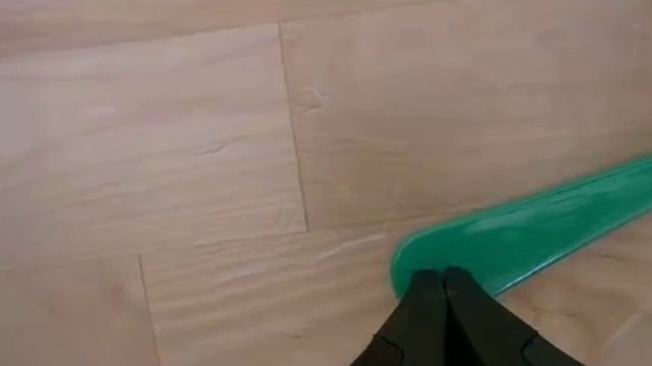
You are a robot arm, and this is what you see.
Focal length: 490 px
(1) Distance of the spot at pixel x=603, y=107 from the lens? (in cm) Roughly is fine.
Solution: 10
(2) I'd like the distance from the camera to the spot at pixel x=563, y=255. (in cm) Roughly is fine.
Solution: 10
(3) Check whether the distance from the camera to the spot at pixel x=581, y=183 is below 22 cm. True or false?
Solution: True
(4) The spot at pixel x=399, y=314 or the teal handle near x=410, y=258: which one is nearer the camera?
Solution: spot at pixel x=399, y=314
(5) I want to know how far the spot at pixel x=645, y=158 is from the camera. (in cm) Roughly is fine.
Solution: 10
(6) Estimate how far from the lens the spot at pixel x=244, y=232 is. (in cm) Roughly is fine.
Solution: 11
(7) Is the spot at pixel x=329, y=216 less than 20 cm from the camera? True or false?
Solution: True
